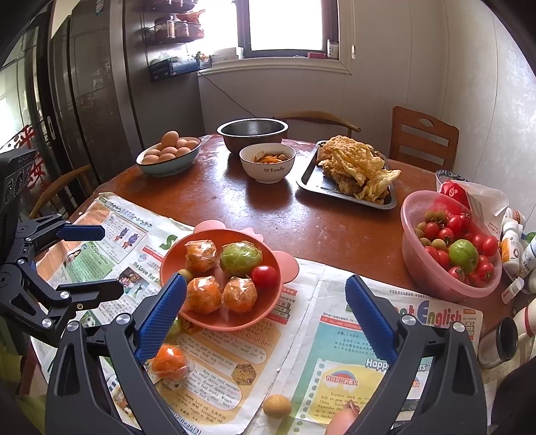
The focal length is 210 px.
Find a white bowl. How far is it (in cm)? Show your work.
Position in the image: (265, 172)
Endpoints: (241, 164), (293, 162)
Size in the image = √((293 − 241)² + (164 − 162)²) = 52 px
Real size ≈ 9.8 cm
Distance = focal length × real size / size in the image = 210 × 9.8 / 52 = 39.6 cm
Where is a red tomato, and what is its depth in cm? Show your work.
Position in the image: (263, 275)
Endpoints: (251, 279), (277, 273)
Size in the image = √((277 − 251)² + (279 − 273)²) = 27 px
Real size ≈ 2.9 cm
Distance = focal length × real size / size in the image = 210 × 2.9 / 27 = 22.6 cm
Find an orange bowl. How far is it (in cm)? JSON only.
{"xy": [222, 319], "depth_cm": 20.3}
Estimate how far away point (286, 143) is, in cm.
59.6
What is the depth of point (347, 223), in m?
0.33
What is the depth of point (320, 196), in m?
0.38
